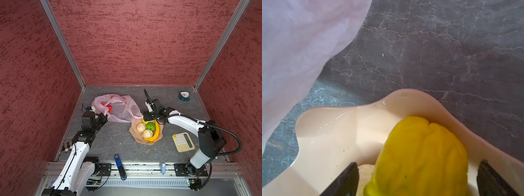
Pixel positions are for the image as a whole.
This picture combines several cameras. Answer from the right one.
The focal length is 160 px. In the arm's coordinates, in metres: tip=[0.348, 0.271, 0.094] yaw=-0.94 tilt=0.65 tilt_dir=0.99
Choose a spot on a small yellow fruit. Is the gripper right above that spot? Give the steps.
Small yellow fruit: at (420, 189)
Going straight down, the gripper lands at: (414, 173)
Gap right in the picture ≈ 0.006 m
Gap up in the picture ≈ -0.003 m
Picture right, in the arm's axes = (cos(yaw), sin(yaw)) = (cos(-0.94), sin(-0.94)) = (0.590, -0.808)
Picture up, in the arm's axes = (-sin(yaw), cos(yaw)) = (0.808, 0.590)
Move = gap right × picture right + gap up × picture up = 0.006 × (0.590, -0.808) + (-0.003) × (0.808, 0.590) = (0.001, -0.007) m
Goal = tip + move = (0.348, 0.271) + (0.001, -0.007) = (0.349, 0.264) m
Length of the move = √(0.001² + (-0.007)²) = 0.007 m
Lined up (within 0.02 m)? 0.007 < 0.02, so yes
